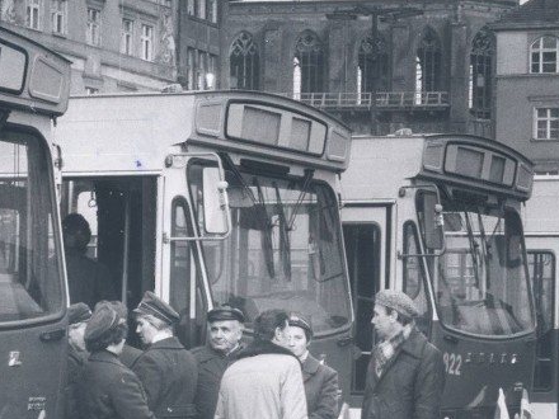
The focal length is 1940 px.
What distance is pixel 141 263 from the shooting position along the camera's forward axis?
12.6m

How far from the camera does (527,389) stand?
645 inches

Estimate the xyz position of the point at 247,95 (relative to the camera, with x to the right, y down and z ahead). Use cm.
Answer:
(-22, -77, 1308)

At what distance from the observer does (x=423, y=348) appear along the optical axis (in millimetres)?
10835

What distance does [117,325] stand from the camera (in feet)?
33.5

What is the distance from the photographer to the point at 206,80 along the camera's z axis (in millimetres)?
13695

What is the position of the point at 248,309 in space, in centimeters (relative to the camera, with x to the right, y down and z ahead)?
(-21, 66, 1276)

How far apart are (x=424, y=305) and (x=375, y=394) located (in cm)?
450

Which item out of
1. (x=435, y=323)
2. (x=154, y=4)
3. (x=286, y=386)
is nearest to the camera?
(x=286, y=386)

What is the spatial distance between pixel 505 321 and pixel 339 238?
277 centimetres

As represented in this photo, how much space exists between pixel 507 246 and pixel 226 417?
6.59m

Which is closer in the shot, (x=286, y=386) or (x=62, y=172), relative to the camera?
(x=286, y=386)

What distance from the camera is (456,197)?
626 inches

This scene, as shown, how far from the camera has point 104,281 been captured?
1269 cm

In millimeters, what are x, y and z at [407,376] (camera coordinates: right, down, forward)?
(710, 929, 10781)

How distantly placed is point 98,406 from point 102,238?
8.99ft

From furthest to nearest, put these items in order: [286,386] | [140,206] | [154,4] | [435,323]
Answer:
1. [154,4]
2. [435,323]
3. [140,206]
4. [286,386]

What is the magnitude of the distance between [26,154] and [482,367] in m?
6.31

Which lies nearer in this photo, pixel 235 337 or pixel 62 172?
pixel 235 337

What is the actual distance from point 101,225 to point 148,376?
2462 mm

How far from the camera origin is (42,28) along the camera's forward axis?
55.3 m

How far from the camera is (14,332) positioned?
986 centimetres

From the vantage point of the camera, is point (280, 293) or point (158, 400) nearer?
point (158, 400)
